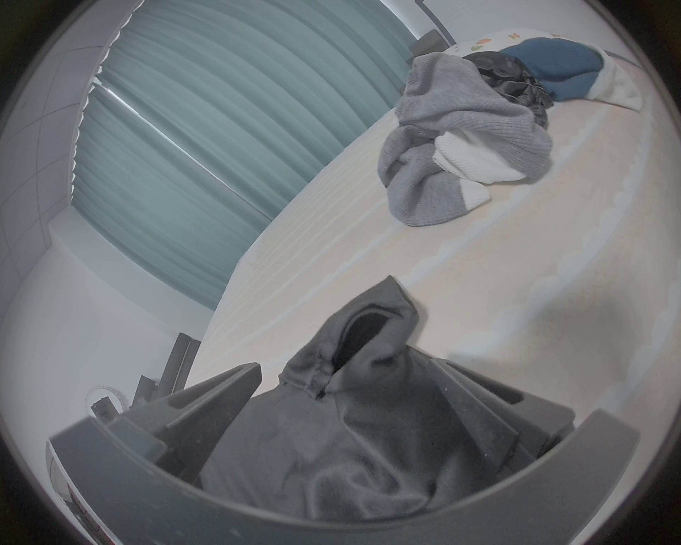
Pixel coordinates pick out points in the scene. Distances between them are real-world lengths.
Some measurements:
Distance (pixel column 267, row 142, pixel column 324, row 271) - 125.3 cm
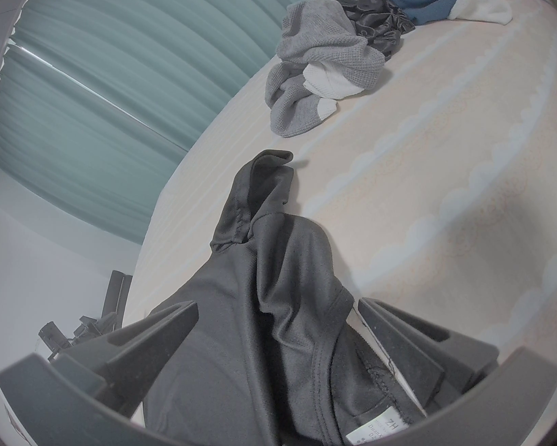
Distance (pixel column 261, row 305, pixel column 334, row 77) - 25.6 cm
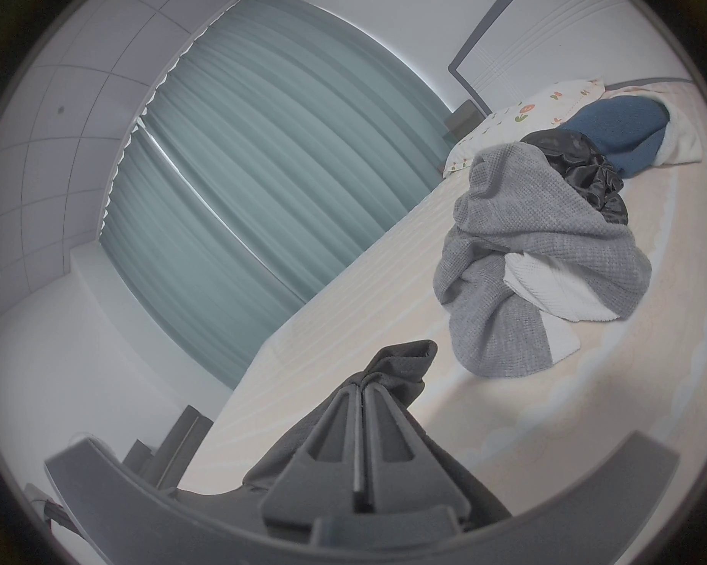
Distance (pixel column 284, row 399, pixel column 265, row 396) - 14.9 cm
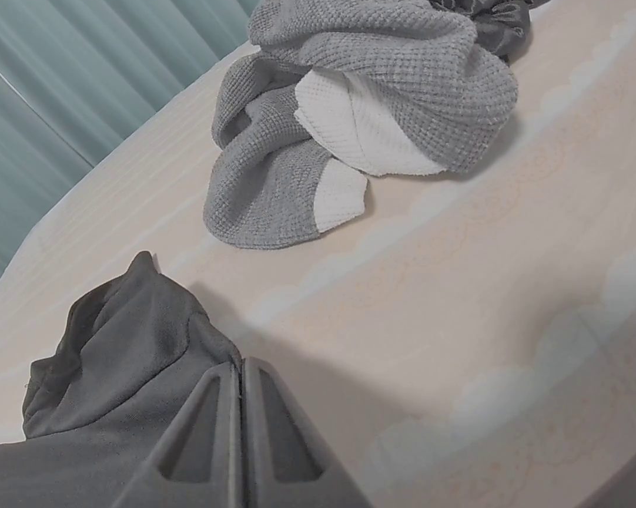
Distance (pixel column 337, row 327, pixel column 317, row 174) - 7.8 cm
